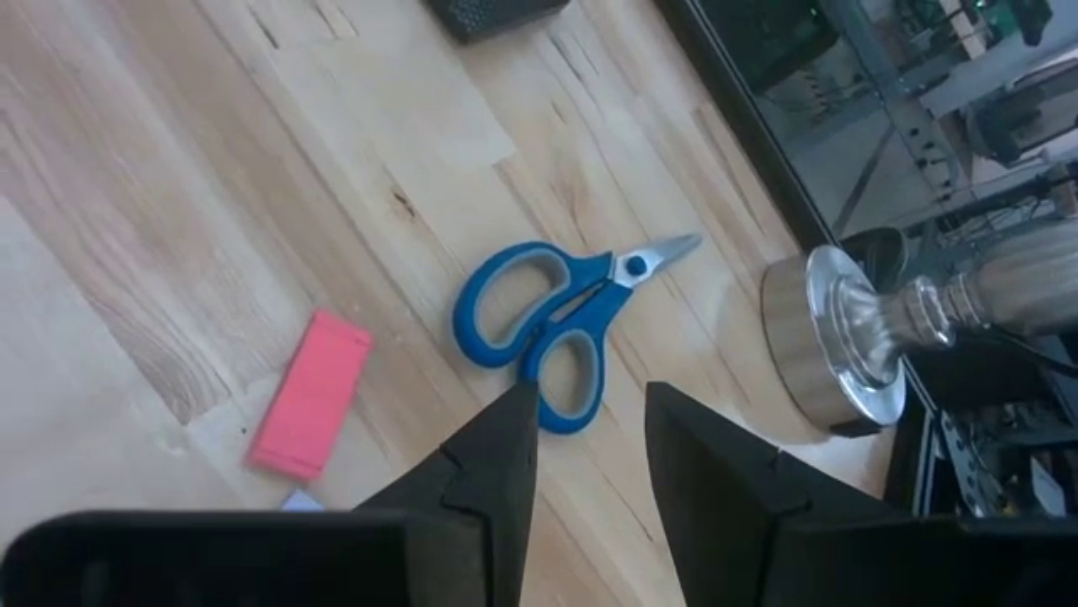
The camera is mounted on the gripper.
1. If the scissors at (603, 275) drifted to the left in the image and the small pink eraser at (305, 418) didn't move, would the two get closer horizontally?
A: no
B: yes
B: yes
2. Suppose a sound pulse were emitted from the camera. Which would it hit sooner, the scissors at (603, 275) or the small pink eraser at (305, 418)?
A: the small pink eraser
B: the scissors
A: the small pink eraser
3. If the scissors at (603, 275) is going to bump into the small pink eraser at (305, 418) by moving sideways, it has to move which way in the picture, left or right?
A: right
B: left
B: left
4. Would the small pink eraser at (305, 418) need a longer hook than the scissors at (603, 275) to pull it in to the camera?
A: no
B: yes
A: no
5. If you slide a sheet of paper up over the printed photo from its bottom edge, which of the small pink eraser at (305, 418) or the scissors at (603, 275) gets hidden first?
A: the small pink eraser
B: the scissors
A: the small pink eraser
